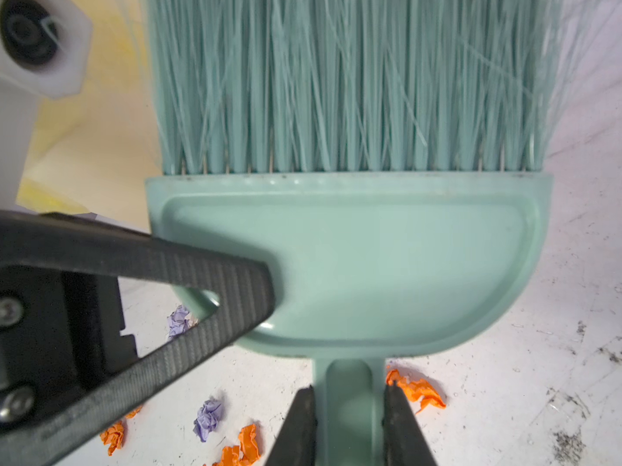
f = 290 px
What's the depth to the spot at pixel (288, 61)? 0.085 metres
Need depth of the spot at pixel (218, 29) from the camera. 0.088 metres
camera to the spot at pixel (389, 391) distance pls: 0.084 metres
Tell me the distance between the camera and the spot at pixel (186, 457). 0.317 metres
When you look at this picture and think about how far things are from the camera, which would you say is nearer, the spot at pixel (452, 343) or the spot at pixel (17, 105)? the spot at pixel (452, 343)
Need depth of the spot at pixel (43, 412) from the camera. 0.083 metres
